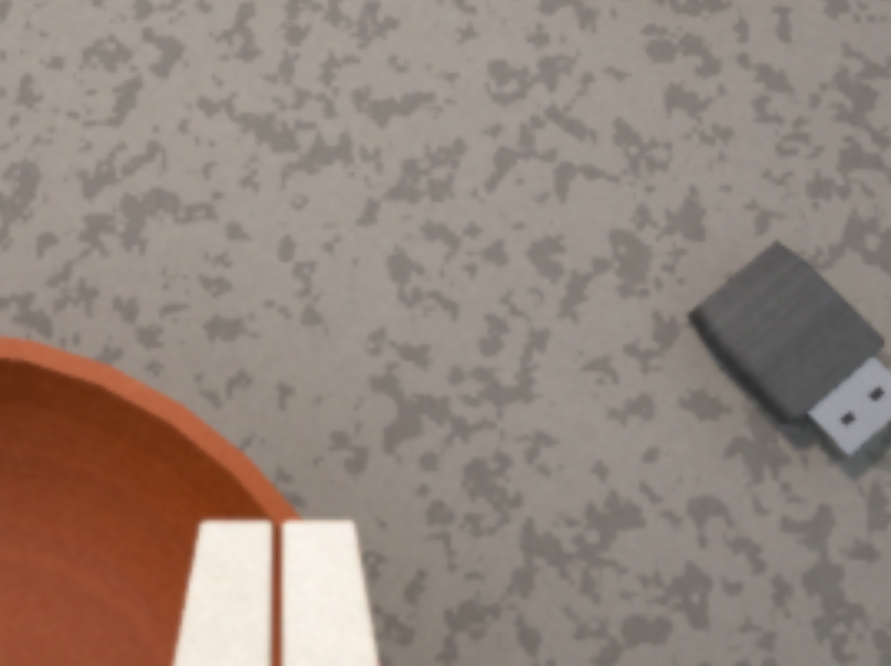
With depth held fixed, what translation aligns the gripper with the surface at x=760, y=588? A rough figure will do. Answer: right: 74 millimetres and down: 53 millimetres
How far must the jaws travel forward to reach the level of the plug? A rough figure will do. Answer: ~66 millimetres
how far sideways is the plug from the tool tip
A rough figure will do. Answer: right: 81 millimetres
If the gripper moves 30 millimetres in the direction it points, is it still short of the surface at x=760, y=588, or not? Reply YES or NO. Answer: YES
